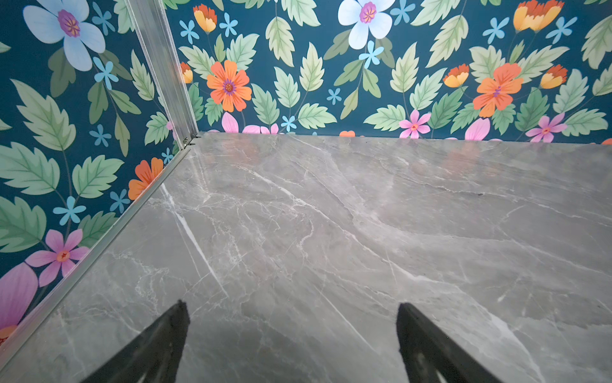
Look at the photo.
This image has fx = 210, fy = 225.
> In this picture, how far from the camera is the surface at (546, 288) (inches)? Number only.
7.6
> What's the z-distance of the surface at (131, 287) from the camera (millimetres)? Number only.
201
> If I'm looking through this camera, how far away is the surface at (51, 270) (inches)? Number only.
9.9
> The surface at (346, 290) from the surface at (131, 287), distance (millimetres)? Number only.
201
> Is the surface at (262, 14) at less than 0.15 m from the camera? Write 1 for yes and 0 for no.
0
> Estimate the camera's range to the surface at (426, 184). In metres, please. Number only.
0.305
